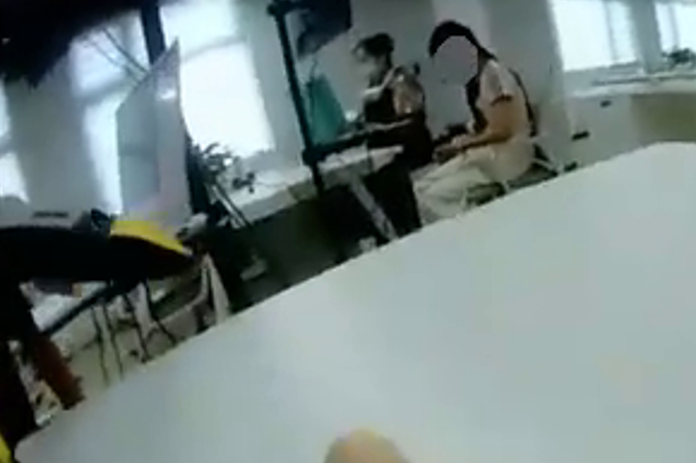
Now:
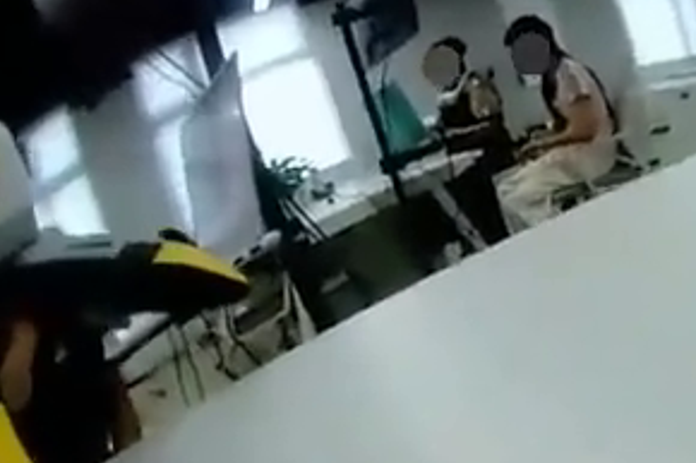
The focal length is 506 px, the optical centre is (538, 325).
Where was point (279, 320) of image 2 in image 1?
[195, 305]
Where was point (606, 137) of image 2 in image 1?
[523, 140]
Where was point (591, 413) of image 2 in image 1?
[495, 380]
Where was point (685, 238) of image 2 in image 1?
[589, 234]
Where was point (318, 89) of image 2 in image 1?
[246, 77]
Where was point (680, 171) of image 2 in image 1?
[597, 174]
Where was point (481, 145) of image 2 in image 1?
[401, 141]
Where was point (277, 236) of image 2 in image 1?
[202, 219]
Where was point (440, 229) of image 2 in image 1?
[356, 221]
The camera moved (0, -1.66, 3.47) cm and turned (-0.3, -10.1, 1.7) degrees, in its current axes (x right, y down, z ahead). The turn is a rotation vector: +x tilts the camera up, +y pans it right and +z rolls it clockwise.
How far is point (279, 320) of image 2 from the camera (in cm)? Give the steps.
Match in image 1: (195, 305)
Lens distortion: too large to triangulate
Depth ≈ 199.5 cm
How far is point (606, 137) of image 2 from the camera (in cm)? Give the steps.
Match in image 1: (523, 140)
Lens distortion: too large to triangulate
Depth ≈ 201.9 cm
